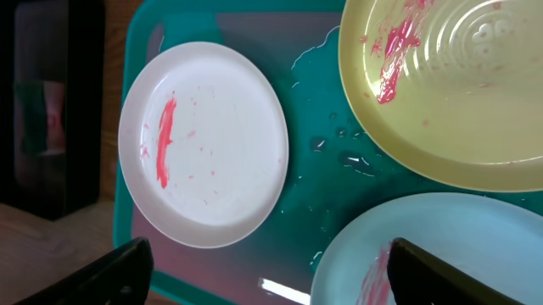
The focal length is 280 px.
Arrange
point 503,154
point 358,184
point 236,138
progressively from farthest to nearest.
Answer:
point 236,138 > point 358,184 > point 503,154

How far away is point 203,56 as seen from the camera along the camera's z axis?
244mm

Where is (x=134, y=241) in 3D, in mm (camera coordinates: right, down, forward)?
(-42, 28, 85)

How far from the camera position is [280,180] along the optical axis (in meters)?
0.227

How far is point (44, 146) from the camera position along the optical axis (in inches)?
13.61

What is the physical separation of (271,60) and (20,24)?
0.368 metres

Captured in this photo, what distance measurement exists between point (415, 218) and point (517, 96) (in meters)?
0.100

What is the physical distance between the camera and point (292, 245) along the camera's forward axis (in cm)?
24.1

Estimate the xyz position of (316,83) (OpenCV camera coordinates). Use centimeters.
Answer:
(3.9, -5.6, 22.5)

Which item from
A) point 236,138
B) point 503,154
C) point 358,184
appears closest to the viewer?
point 503,154

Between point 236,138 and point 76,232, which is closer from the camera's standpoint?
point 236,138

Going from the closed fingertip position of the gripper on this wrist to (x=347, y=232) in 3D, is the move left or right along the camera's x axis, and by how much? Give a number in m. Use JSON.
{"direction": "right", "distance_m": 0.058}

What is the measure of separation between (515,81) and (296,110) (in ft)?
0.475

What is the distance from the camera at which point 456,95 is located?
0.598ft

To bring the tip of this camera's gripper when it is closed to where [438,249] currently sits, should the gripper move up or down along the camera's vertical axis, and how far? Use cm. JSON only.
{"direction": "down", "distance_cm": 3.5}

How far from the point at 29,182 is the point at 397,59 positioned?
0.477m

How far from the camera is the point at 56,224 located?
0.370 m

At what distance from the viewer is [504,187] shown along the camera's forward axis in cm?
16.6

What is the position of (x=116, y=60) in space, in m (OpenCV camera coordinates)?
(-0.172, -0.102, 0.308)

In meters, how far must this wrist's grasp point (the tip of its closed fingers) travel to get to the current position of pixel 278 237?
0.157

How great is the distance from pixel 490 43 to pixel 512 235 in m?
0.123

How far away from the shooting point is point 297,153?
23.4cm

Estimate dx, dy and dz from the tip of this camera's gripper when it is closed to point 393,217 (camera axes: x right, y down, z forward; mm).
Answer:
(89, 12, 101)

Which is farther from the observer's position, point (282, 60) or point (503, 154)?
point (282, 60)

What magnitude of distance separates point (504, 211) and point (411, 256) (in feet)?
0.450

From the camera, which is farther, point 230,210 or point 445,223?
point 230,210

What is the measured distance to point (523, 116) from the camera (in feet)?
0.557
